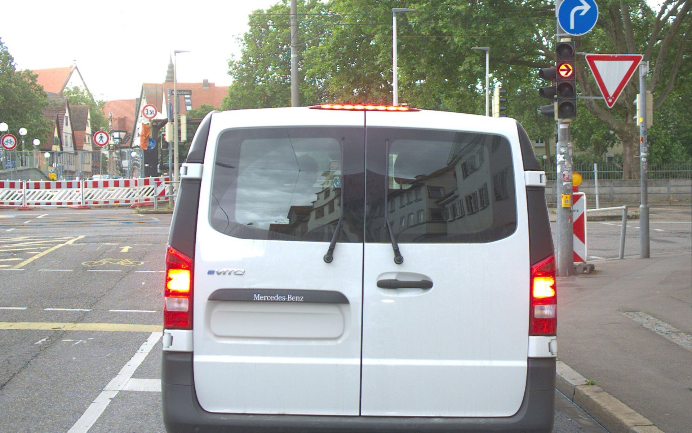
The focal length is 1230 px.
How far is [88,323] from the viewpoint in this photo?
40.5ft

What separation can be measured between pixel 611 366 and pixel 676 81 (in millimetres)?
46259

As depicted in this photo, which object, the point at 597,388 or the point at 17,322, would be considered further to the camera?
the point at 17,322

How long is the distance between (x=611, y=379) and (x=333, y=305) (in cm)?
416

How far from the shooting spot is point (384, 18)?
49.1m

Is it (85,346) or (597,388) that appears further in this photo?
(85,346)

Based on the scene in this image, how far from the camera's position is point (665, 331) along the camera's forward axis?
12.0 metres

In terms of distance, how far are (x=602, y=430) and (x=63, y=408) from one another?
351 centimetres

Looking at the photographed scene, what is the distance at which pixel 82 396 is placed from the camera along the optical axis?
28.7ft

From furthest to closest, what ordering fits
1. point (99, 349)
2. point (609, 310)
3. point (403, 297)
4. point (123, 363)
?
point (609, 310), point (99, 349), point (123, 363), point (403, 297)

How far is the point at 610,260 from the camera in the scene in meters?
21.5

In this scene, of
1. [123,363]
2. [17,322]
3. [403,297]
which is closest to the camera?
[403,297]

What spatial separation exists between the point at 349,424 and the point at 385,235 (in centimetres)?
85

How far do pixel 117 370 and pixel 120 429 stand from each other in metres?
2.21

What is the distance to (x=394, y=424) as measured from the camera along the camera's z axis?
5.48 meters

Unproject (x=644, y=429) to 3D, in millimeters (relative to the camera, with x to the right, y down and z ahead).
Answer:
(1789, 1279, 7339)

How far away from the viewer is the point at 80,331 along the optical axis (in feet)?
38.7

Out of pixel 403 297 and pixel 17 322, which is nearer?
pixel 403 297

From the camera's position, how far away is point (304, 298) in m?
5.45

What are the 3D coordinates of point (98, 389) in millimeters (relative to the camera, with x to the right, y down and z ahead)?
(-1740, 1255, 8784)

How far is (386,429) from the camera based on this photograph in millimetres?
5434

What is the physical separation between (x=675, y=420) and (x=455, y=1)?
37.8m

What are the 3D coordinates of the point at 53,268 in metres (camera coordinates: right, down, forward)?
(-4.30, 0.83, 18.30)
